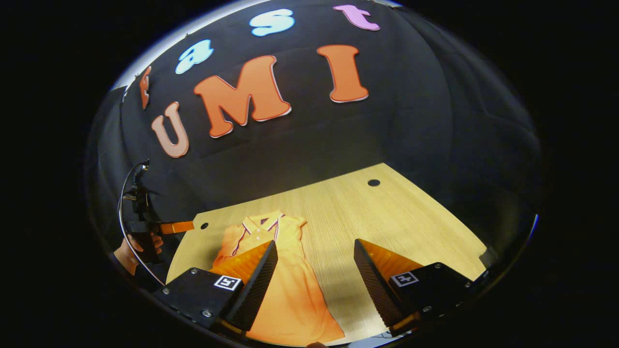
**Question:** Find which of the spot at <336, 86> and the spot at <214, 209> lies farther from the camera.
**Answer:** In terms of distance to the camera, between the spot at <336, 86> and the spot at <214, 209> the larger belongs to the spot at <214, 209>.

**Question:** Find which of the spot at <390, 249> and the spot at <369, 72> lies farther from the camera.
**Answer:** In terms of distance to the camera, between the spot at <390, 249> and the spot at <369, 72> the larger belongs to the spot at <369, 72>.

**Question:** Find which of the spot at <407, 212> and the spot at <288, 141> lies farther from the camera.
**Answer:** In terms of distance to the camera, between the spot at <407, 212> and the spot at <288, 141> the larger belongs to the spot at <288, 141>.

